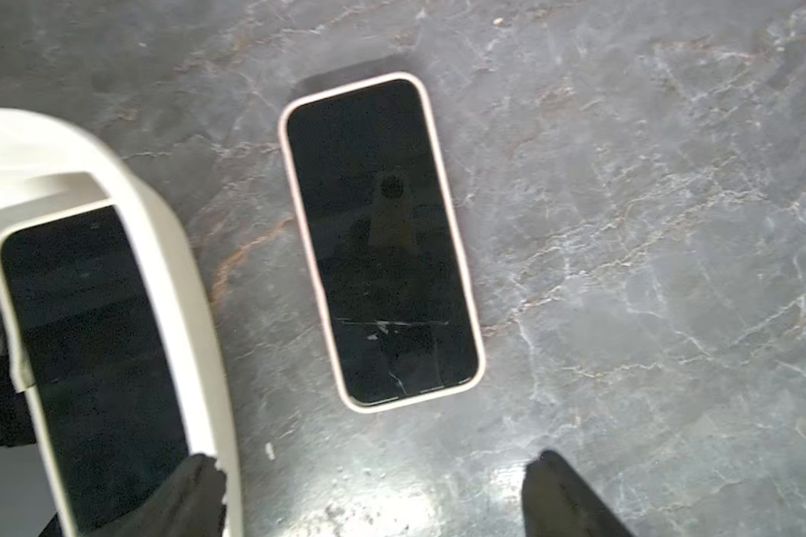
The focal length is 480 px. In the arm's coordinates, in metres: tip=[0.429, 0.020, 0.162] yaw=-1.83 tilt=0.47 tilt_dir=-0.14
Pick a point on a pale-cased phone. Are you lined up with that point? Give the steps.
Pale-cased phone: pixel (380, 240)
Where the gripper would land: (394, 311)
Gap right in the image ≈ -0.008 m
Gap up in the image ≈ 0.033 m
Image right, in the arm's axes = (cos(yaw), sin(yaw)) = (cos(-1.83), sin(-1.83)) = (-0.256, -0.967)
Image up, in the arm's axes = (-sin(yaw), cos(yaw)) = (0.967, -0.256)
Move = gap right * image right + gap up * image up = -0.008 * (-0.256, -0.967) + 0.033 * (0.967, -0.256) = (0.034, -0.001) m
Target = tip + move = (0.429, 0.020) + (0.034, -0.001) = (0.463, 0.019) m
Distance to move = sqrt(0.034^2 + (-0.001)^2) = 0.034 m
Lined up (within 0.02 m)? 0.034 >= 0.02, so no
